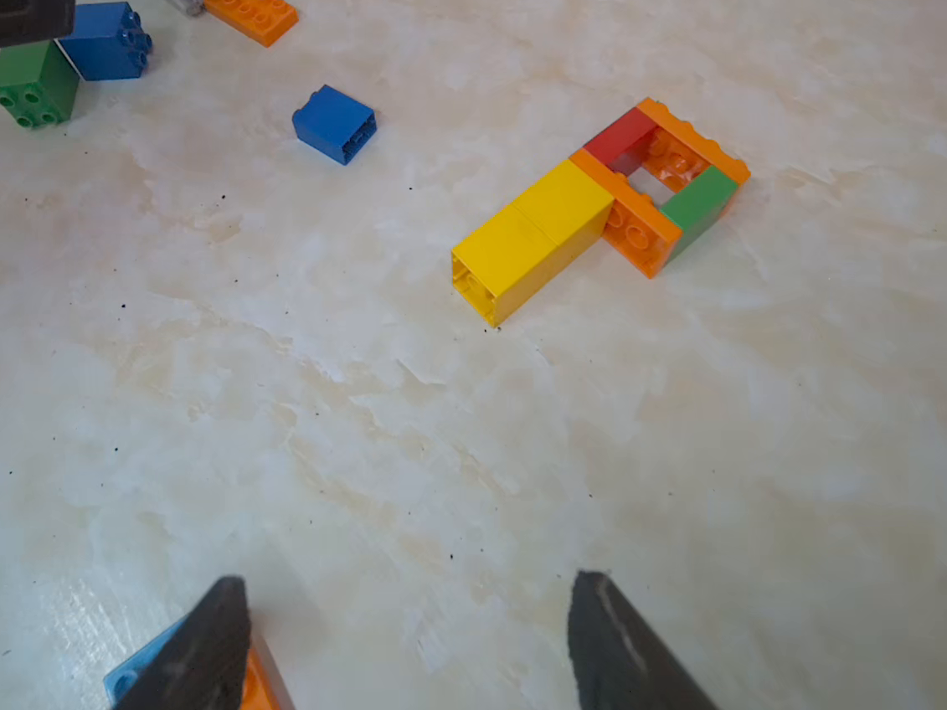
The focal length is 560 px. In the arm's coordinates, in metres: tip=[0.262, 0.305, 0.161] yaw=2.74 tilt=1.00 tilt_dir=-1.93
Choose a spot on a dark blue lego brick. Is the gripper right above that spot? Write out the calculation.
Dark blue lego brick: at (335, 124)
Spot straight below the gripper: (430, 632)
Error right in the picture ~ -0.052 m
Error up in the picture ~ 0.238 m
Picture right, in the arm's axes = (cos(yaw), sin(yaw)) = (cos(2.74), sin(2.74)) = (-0.920, 0.391)
Picture up, in the arm's axes = (-sin(yaw), cos(yaw)) = (-0.391, -0.920)
Move = error right * picture right + error up * picture up = -0.052 * (-0.920, 0.391) + 0.238 * (-0.391, -0.920) = (-0.045, -0.239) m
Target = tip + move = (0.262, 0.305) + (-0.045, -0.239) = (0.217, 0.066) m
Distance to move = sqrt((-0.045)**2 + (-0.239)**2) = 0.243 m
Lined up (within 0.02 m)? 0.243 >= 0.02, so no
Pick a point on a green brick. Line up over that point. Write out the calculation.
Green brick: at (33, 82)
Spot straight below the gripper: (430, 632)
Error right in the picture ~ -0.235 m
Error up in the picture ~ 0.265 m
Picture right, in the arm's axes = (cos(yaw), sin(yaw)) = (cos(2.74), sin(2.74)) = (-0.920, 0.391)
Picture up, in the arm's axes = (-sin(yaw), cos(yaw)) = (-0.391, -0.920)
Move = error right * picture right + error up * picture up = -0.235 * (-0.920, 0.391) + 0.265 * (-0.391, -0.920) = (0.113, -0.336) m
Target = tip + move = (0.262, 0.305) + (0.113, -0.336) = (0.375, -0.031) m
Distance to move = sqrt(0.113**2 + (-0.336)**2) = 0.354 m
Lined up before the move (within 0.02 m)? 0.354 >= 0.02, so no
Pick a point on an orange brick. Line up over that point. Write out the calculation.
Orange brick: at (262, 16)
Spot straight below the gripper: (430, 632)
Error right in the picture ~ -0.109 m
Error up in the picture ~ 0.336 m
Picture right, in the arm's axes = (cos(yaw), sin(yaw)) = (cos(2.74), sin(2.74)) = (-0.920, 0.391)
Picture up, in the arm's axes = (-sin(yaw), cos(yaw)) = (-0.391, -0.920)
Move = error right * picture right + error up * picture up = -0.109 * (-0.920, 0.391) + 0.336 * (-0.391, -0.920) = (-0.031, -0.352) m
Target = tip + move = (0.262, 0.305) + (-0.031, -0.352) = (0.231, -0.047) m
Distance to move = sqrt((-0.031)**2 + (-0.352)**2) = 0.353 m
Lined up before the move (within 0.02 m)? 0.353 >= 0.02, so no
